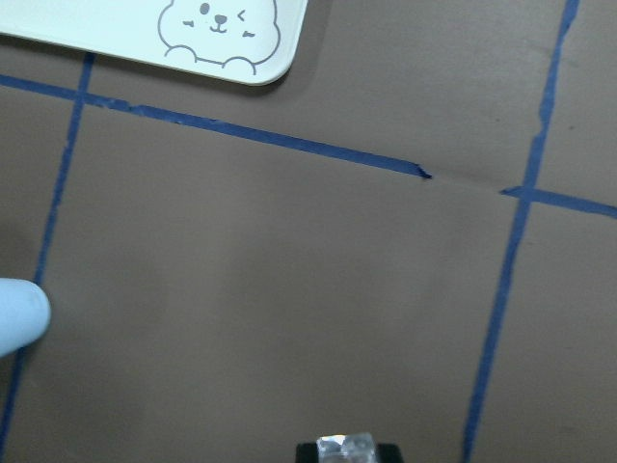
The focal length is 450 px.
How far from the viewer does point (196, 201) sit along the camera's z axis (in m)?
0.389

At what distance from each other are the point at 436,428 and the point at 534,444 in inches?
2.93

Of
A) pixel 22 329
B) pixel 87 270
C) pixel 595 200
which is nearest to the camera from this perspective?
pixel 595 200

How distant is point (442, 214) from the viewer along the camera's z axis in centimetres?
35.9

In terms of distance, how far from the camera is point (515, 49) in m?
0.354

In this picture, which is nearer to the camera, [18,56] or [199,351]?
[199,351]

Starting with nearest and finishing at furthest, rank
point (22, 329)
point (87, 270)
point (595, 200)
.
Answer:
point (595, 200) < point (22, 329) < point (87, 270)

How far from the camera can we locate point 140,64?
15.76 inches

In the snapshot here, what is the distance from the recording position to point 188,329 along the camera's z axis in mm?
387

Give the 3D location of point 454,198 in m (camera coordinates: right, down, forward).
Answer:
(0.116, -0.026, 0.358)

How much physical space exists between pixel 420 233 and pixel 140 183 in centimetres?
24.8

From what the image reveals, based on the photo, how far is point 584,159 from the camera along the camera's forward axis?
34.4 centimetres

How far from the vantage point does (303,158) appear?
377 mm

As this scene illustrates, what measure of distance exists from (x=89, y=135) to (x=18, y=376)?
232 mm

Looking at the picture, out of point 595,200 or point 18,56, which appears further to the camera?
point 18,56

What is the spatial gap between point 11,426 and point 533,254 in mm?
483

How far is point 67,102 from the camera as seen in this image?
410mm

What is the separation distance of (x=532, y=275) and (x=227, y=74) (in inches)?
11.84

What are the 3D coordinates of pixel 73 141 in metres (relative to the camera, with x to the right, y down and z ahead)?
(-0.216, -0.081, 0.408)

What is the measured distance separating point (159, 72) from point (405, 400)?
35.1cm

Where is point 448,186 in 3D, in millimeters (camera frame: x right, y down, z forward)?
(112, -35, 359)

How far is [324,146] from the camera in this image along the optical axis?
37.4cm
